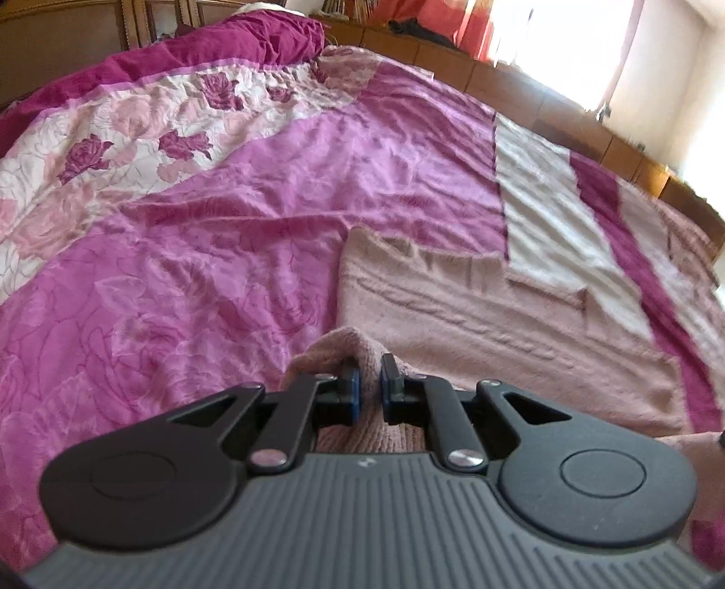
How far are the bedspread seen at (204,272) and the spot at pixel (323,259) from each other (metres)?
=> 0.111 m or so.
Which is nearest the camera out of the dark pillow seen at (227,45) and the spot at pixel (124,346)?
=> I'd say the spot at pixel (124,346).
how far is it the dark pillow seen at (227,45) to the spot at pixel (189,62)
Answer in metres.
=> Roughly 0.135 m.
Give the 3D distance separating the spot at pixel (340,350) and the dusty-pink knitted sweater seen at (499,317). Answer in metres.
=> Somewhere around 0.220 m.
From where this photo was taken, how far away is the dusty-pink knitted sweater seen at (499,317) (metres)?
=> 0.307 m or so.
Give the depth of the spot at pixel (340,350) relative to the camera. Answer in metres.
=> Roughly 0.137 m.
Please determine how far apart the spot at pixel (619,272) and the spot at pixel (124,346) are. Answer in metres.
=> It comes to 0.739 m.
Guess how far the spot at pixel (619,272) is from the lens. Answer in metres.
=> It's roughly 0.519 m from the lens.
